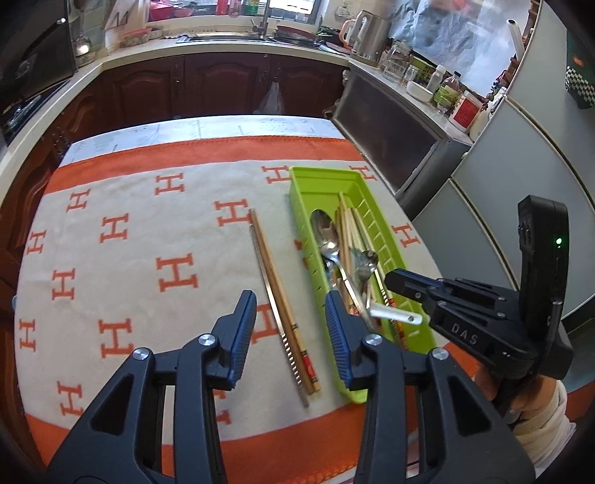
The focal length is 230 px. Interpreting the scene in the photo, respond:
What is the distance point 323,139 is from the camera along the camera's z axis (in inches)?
18.43

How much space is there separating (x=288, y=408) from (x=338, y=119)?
1.137 metres

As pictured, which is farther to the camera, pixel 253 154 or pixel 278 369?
pixel 253 154

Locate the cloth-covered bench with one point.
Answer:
[149, 231]

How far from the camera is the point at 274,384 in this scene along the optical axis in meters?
0.194

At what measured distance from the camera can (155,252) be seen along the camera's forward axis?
0.244 meters

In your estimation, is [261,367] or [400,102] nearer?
[261,367]

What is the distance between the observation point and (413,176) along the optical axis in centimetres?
68.8

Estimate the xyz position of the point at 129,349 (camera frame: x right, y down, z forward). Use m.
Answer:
(-0.170, 0.121, 0.174)

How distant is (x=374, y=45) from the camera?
79.8cm

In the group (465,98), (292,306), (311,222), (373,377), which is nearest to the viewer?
(373,377)

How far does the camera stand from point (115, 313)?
7.43 inches

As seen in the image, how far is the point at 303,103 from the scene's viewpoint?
98.2cm

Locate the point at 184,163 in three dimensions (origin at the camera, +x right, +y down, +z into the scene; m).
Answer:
(-0.178, -0.118, 0.340)

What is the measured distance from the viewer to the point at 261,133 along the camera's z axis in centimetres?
44.4

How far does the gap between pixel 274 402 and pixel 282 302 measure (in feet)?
0.363

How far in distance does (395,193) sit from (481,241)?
37.0cm

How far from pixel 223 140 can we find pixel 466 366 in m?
0.578
